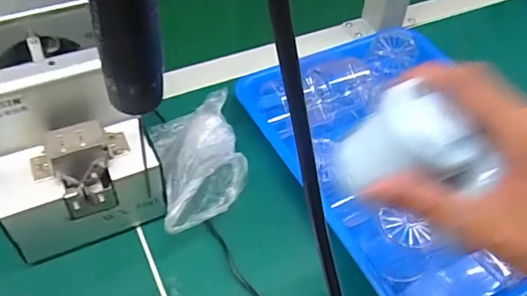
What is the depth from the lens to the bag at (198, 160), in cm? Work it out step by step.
Opposite edges: (225, 87), (168, 232)
Actual size parallel to the image plane ≈ 14.4 cm
Apparent size = √((225 − 168)² + (232 − 87)²) = 156 px
Focal length ≈ 500 px
Distance from the camera = focal length × actual size / apparent size = 500 × 14.4 / 156 = 46.2 cm
